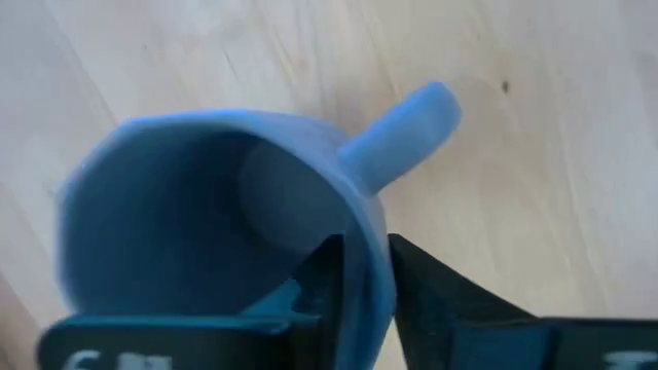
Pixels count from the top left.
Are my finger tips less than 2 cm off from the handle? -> no
